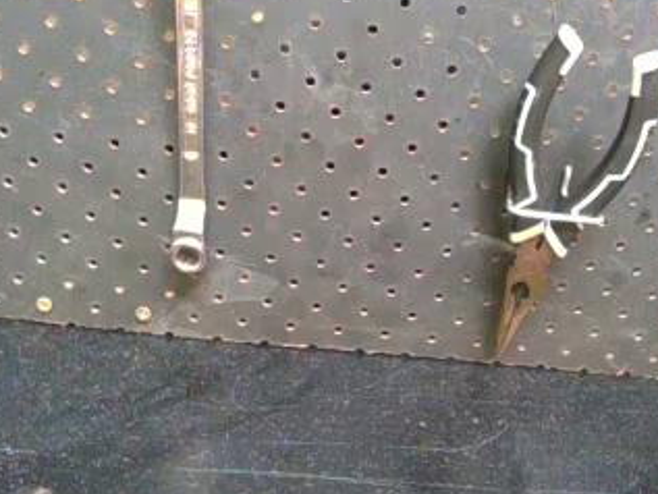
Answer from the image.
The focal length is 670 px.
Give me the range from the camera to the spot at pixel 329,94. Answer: Roughly 321 millimeters.
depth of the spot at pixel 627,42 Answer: It's roughly 308 millimeters from the lens.
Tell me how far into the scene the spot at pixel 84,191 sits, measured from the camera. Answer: Depth: 344 millimeters.
